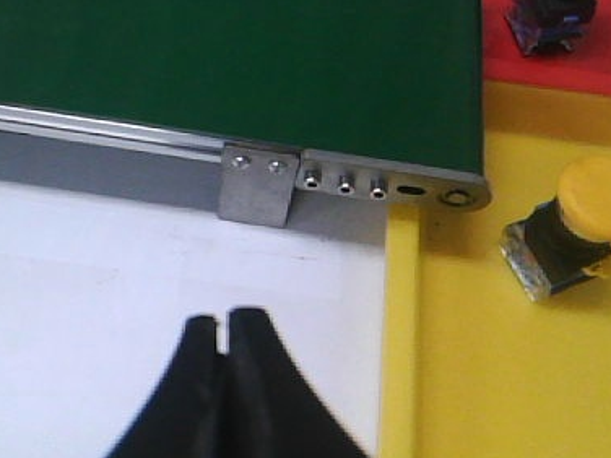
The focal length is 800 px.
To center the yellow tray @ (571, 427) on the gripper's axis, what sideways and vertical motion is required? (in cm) 14.8 cm right and 16.3 cm down should do it.
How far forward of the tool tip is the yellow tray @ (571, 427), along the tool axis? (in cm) It's 19.0 cm.
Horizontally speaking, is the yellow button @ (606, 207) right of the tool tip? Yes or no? yes
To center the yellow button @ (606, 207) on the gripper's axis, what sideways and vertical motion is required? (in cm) The in-plane displacement from the gripper axis to the yellow button @ (606, 207) amounts to 15.1 cm right and 6.2 cm down.
